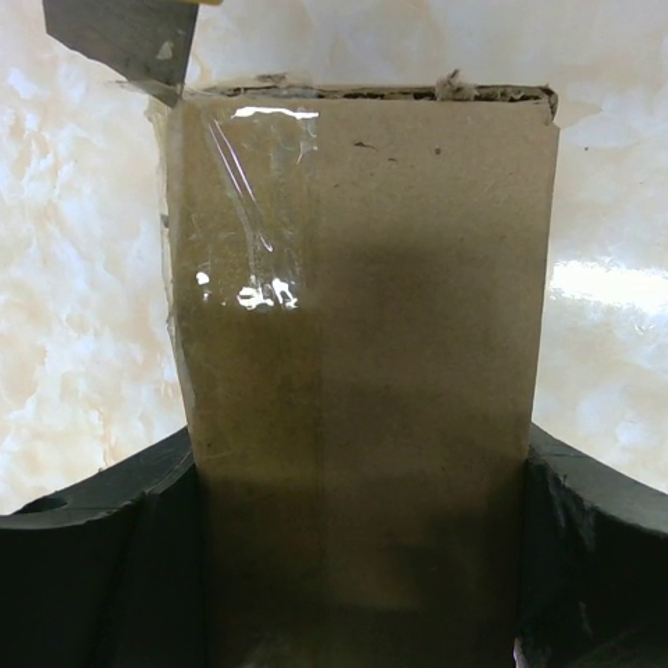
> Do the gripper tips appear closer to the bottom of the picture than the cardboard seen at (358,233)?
Yes.
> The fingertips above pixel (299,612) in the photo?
Yes.
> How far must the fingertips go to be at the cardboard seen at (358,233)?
Around 0.075 meters.
